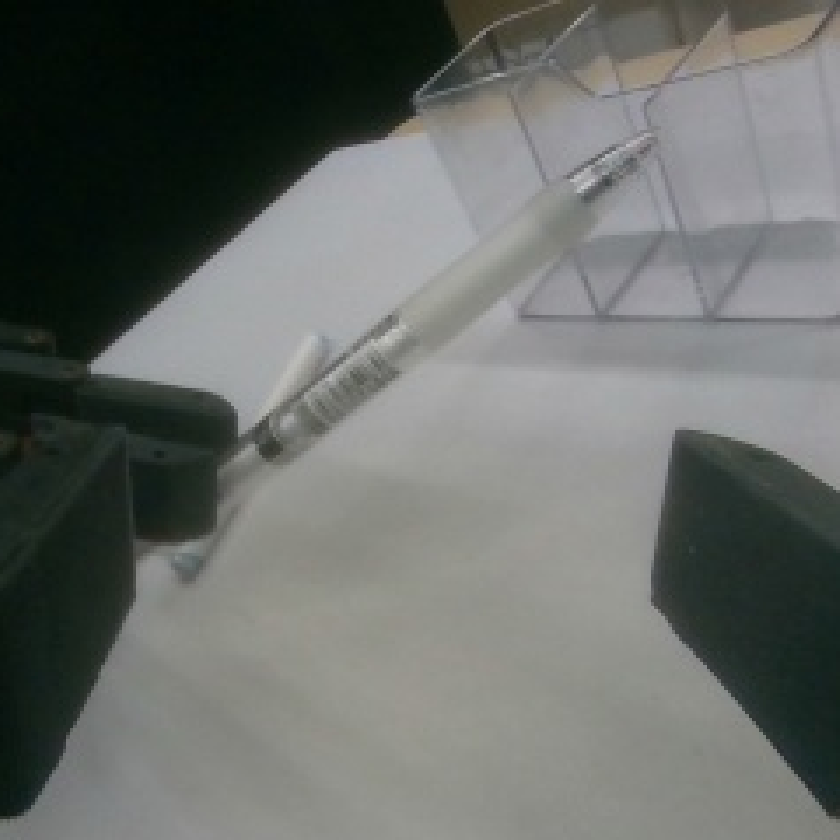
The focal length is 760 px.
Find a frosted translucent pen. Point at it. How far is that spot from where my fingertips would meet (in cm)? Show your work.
Where the fingertips would meet: pixel (384, 479), depth ≈ 11.2 cm
Frosted translucent pen: pixel (551, 225), depth ≈ 13.7 cm
Ahead = object depth - fingertip depth = 13.7 - 11.2 = 2.5 cm
Right of the fingertips ≈ 3.2 cm
Down from the fingertips ≈ -4.4 cm
Distance = √(ahead² + right² + down²) = √(2.5² + 3.2² + (-4.4)²) = 6.0 cm
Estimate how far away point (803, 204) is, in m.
0.210
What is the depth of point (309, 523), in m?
0.290
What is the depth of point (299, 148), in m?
1.496
